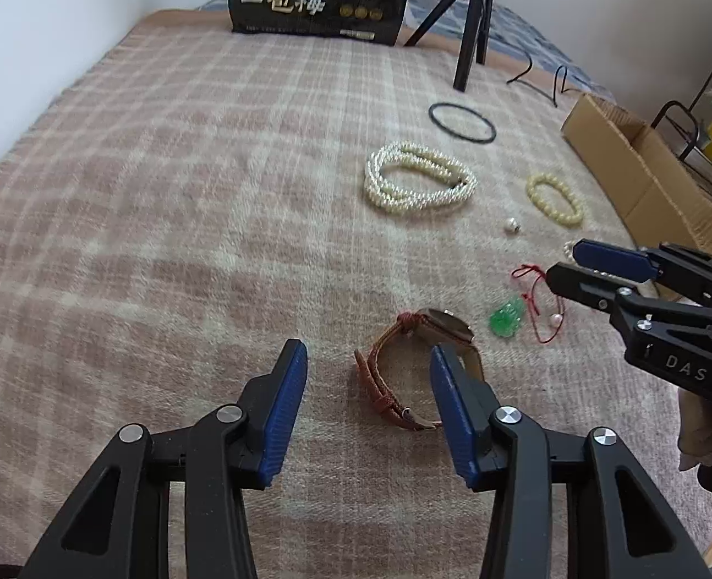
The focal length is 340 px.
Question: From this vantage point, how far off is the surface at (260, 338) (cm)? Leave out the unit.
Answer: 15.9

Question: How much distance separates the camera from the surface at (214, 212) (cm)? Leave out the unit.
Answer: 18.9

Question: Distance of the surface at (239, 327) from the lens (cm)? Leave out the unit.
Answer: 16.0

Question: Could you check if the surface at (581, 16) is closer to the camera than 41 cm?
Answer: No.

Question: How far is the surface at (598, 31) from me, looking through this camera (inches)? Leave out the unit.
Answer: 40.3

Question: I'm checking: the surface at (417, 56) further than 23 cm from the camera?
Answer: Yes.

